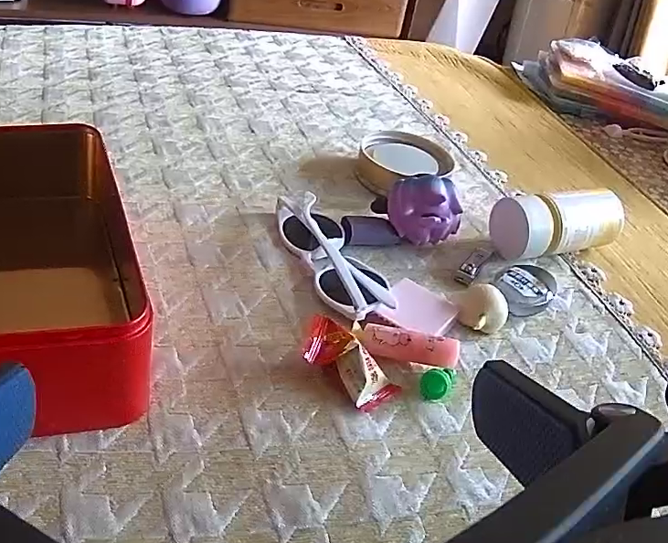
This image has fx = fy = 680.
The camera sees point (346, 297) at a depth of 15.6 inches.
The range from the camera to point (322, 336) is 13.7 inches.
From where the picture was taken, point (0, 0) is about 63.1 inches away.
